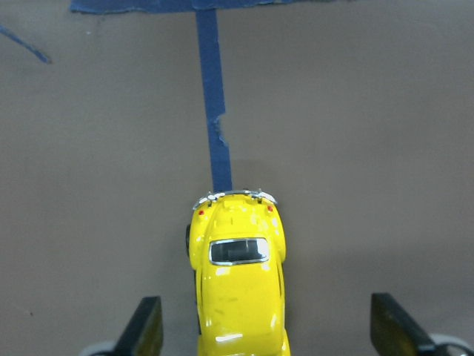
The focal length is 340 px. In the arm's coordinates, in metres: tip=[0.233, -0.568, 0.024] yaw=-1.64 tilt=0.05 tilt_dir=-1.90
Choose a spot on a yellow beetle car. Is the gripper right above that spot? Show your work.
Yellow beetle car: at (235, 246)
Spot straight below the gripper: (264, 304)
Offset right in the picture ~ -0.013 m
Offset up in the picture ~ 0.028 m
Picture right, in the arm's axes = (cos(yaw), sin(yaw)) = (cos(-1.64), sin(-1.64)) = (-0.069, -0.998)
Picture up, in the arm's axes = (-sin(yaw), cos(yaw)) = (0.998, -0.069)
Move = offset right * picture right + offset up * picture up = -0.013 * (-0.069, -0.998) + 0.028 * (0.998, -0.069) = (0.029, 0.011) m
New position = tip + move = (0.233, -0.568) + (0.029, 0.011) = (0.262, -0.557) m
Distance to move = sqrt(0.029**2 + 0.011**2) = 0.031 m
Lined up (within 0.02 m)? 0.031 >= 0.02, so no
